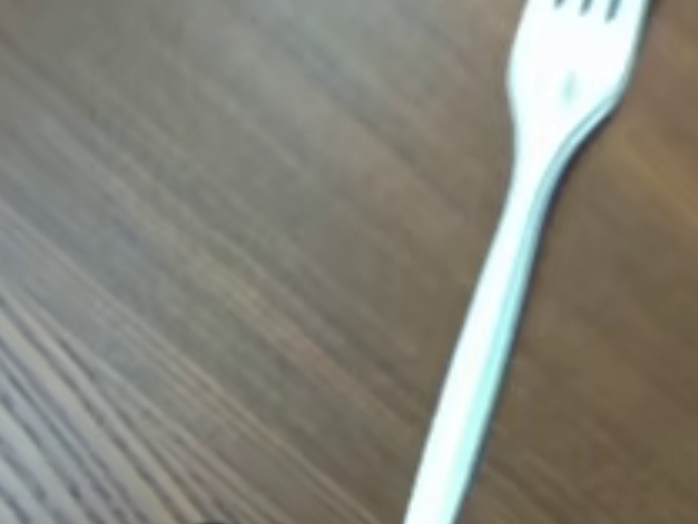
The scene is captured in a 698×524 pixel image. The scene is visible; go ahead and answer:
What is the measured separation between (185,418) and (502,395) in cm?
7.7

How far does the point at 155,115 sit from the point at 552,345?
11.1 centimetres

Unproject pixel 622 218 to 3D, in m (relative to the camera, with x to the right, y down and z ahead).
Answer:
(0.065, -0.010, 0.251)

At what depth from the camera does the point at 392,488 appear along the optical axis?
0.264 m

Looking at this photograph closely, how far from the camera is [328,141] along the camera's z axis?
264mm

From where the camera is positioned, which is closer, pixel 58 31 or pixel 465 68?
pixel 465 68

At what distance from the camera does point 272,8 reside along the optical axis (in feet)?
0.872

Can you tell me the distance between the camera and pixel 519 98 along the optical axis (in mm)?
249

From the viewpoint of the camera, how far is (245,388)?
0.887 feet

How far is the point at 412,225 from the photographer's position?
261mm

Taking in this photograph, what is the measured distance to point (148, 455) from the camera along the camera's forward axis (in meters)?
0.276

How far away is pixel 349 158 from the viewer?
26.3 cm

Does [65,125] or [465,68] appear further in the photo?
[65,125]

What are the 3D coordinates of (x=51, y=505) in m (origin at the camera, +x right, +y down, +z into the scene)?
(-0.070, 0.059, 0.281)

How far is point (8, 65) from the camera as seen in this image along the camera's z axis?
28.0cm

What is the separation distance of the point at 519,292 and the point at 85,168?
0.362 ft

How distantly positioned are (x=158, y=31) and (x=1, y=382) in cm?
9.4

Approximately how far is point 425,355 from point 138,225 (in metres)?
0.077

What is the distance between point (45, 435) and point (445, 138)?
0.399 ft

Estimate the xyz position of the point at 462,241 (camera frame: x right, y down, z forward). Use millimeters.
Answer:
(28, -5, 258)
